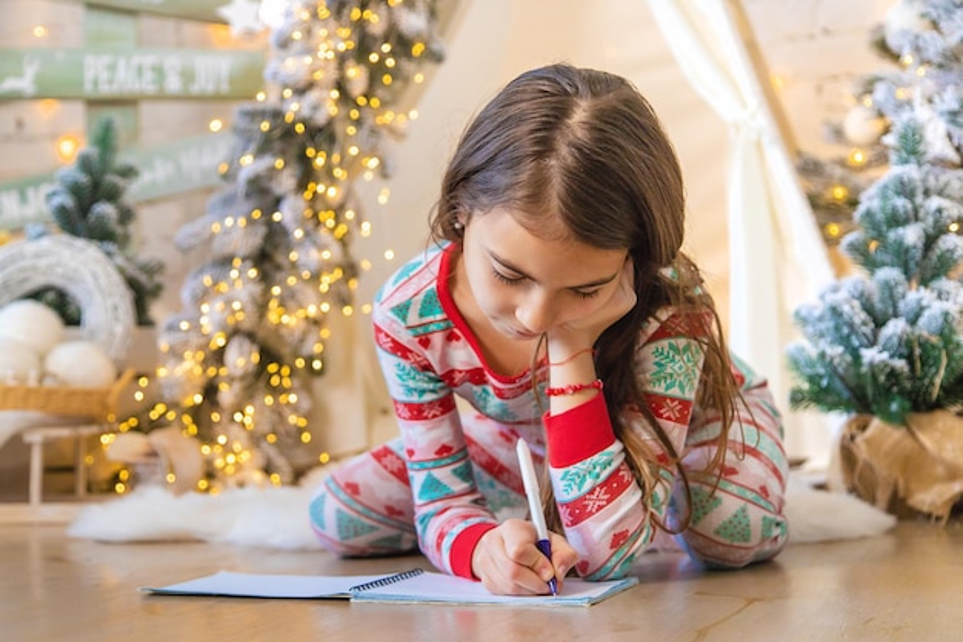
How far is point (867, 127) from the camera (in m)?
2.531
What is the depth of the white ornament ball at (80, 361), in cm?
228.7
